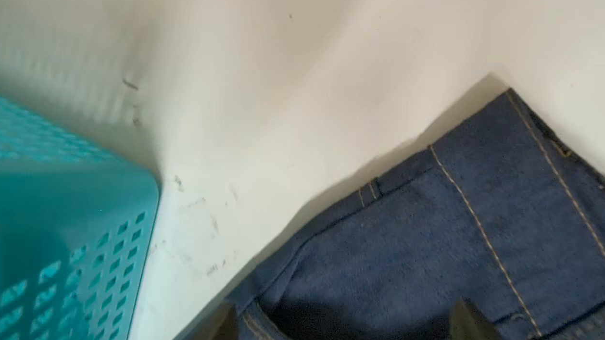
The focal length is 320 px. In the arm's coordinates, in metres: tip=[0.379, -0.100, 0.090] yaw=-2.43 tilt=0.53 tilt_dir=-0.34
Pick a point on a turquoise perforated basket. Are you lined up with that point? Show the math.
Turquoise perforated basket: at (13, 220)
Going straight down, the gripper lands at: (376, 243)
Error right in the picture ≈ -0.111 m
Error up in the picture ≈ 0.023 m
Picture right, in the arm's axes = (cos(yaw), sin(yaw)) = (cos(-2.43), sin(-2.43)) = (-0.757, -0.653)
Picture up, in the arm's axes = (-sin(yaw), cos(yaw)) = (0.653, -0.757)
Move = error right · picture right + error up · picture up = -0.111 · (-0.757, -0.653) + 0.023 · (0.653, -0.757) = (0.099, 0.055) m
Target = tip + move = (0.379, -0.100) + (0.099, 0.055) = (0.478, -0.045) m
Distance to move = √(0.099² + 0.055²) = 0.113 m
Lined up (within 0.02 m)? 0.113 ≥ 0.02, so no
